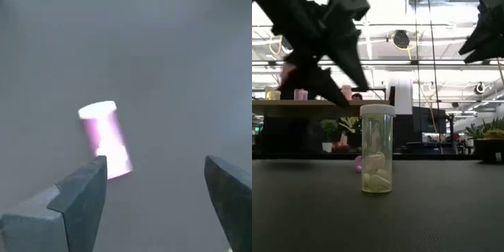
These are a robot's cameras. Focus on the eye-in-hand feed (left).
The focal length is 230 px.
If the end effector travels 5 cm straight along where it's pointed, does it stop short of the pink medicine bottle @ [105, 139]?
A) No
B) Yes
B)
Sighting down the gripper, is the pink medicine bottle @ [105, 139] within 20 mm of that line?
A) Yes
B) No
B)
